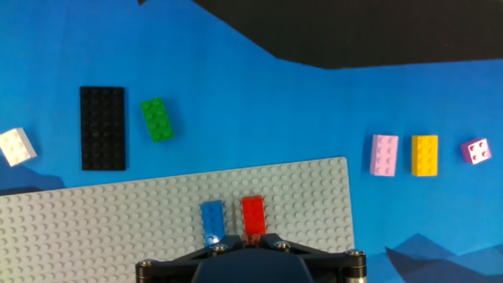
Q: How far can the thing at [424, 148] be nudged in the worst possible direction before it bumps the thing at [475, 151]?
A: 2.4 centimeters
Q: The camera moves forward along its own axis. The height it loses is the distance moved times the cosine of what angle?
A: 5°
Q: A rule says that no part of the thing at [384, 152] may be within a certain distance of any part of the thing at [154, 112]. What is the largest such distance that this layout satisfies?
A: 15.6 centimeters
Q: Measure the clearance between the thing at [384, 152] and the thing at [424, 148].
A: 1.5 centimeters
